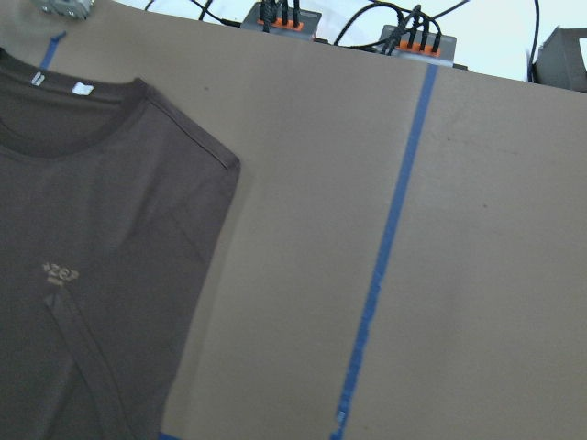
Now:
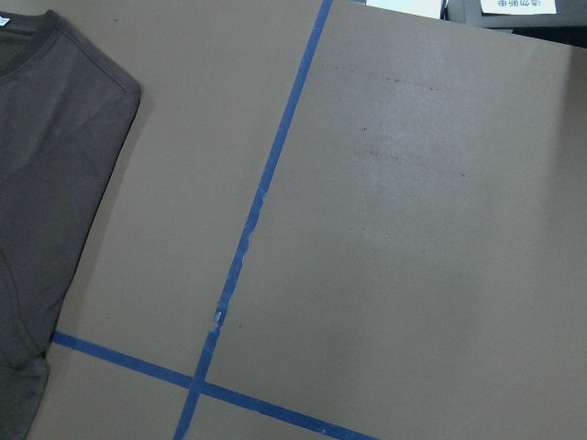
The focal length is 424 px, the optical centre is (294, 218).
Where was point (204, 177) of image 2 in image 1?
[314, 259]
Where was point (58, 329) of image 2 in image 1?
[164, 431]
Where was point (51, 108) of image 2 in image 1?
[144, 184]
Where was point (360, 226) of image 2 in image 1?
[491, 316]
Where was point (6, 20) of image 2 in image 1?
[91, 88]
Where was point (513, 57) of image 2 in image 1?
out of view
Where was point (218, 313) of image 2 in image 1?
[340, 413]
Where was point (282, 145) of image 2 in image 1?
[397, 224]
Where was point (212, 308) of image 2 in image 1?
[333, 407]
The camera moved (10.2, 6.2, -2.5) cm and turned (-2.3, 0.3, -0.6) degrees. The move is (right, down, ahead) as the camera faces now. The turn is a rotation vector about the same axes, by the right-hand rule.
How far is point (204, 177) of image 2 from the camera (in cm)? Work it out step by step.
Same point in image 1: (314, 259)
Lens distortion: small
Without the rotation = (314, 259) rotated by (2.3, -0.3, 0.6) degrees = (311, 242)
Parallax in x = 311 - 204 = 107 px
Pixels from centre = 311 - 294 = 17 px
Depth = (focal length × move right - pixels from centre × move ahead) / parallax = (424 × 10.2 - 17 × (-2.5)) / 107 = (4324.8 - (-42.5)) / 107 = 4367.3 / 107 = 40.8 cm
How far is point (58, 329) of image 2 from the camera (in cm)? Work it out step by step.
Same point in image 1: (164, 431)
Lens distortion: small
Without the rotation = (164, 431) rotated by (2.3, -0.3, 0.6) degrees = (162, 409)
Parallax in x = 162 - 58 = 104 px
Pixels from centre = 162 - 294 = -132 px
Depth = (focal length × move right - pixels from centre × move ahead) / parallax = (424 × 10.2 - (-132) × (-2.5)) / 104 = (4324.8 - 330) / 104 = 3994.8 / 104 = 38.4 cm
